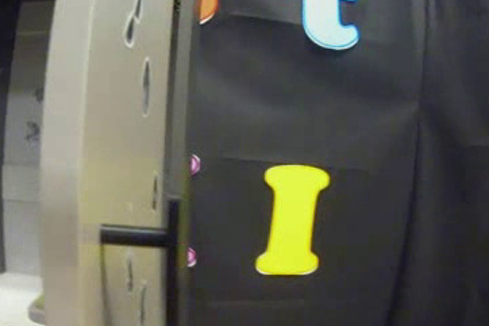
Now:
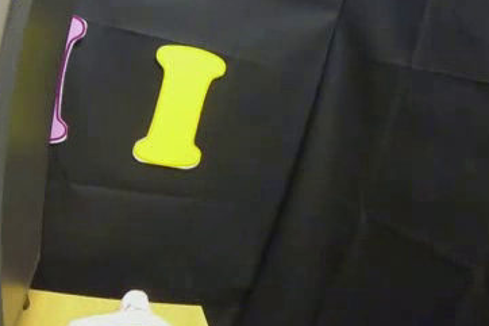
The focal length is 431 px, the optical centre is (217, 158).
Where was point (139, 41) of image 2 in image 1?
[248, 166]
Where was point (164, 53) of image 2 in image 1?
[272, 174]
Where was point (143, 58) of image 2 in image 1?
[254, 182]
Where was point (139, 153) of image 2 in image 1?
[262, 266]
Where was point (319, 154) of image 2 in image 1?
[426, 239]
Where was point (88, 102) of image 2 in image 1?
[210, 228]
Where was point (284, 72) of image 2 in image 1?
[382, 168]
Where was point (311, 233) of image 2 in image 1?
[429, 312]
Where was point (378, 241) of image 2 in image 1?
out of view
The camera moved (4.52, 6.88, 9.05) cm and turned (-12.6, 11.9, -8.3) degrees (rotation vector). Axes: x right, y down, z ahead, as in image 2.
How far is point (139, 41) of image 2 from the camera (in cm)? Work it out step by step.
Match in image 1: (248, 166)
Lens distortion: too large to triangulate
Estimated depth: about 85.7 cm
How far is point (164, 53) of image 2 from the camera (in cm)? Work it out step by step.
Match in image 1: (272, 174)
Lens distortion: too large to triangulate
Estimated depth: about 88.4 cm
